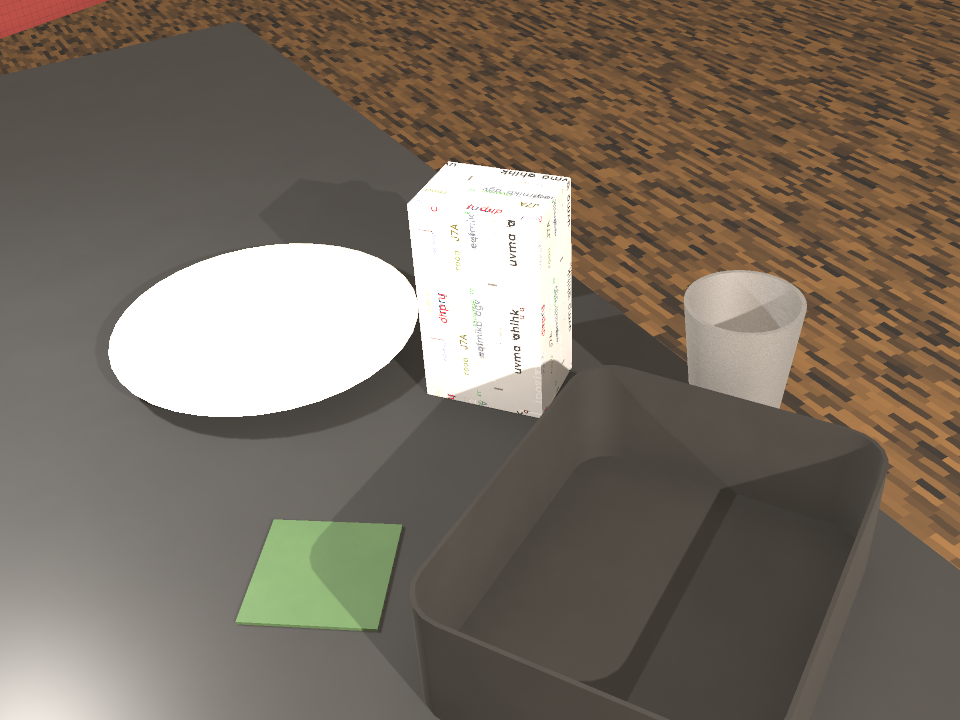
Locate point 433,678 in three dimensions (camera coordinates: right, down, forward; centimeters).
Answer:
(-2.4, 16.6, 56.1)

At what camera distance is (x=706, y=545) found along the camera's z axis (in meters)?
0.668

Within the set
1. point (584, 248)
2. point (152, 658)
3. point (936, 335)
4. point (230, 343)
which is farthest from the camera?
point (584, 248)

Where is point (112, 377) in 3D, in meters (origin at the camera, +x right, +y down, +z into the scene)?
(-0.292, 0.014, 0.854)

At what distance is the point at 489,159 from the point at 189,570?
214.8cm

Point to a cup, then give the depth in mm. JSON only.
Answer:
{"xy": [742, 353], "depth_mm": 669}

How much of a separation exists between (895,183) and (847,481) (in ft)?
6.707

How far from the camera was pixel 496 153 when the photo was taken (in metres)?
2.746

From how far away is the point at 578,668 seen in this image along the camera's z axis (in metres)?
0.598

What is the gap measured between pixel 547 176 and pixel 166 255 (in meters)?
0.436

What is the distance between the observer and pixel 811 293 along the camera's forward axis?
2.142 meters

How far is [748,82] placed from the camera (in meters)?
3.027

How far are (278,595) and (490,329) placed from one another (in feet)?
0.758

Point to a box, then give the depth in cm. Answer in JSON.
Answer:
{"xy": [494, 285], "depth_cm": 72.9}

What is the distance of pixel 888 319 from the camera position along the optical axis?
2055 mm

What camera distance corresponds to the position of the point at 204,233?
1.040 meters

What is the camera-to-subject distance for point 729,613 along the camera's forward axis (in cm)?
62.4

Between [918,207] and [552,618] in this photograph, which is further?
[918,207]

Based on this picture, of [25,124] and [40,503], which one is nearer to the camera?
[40,503]
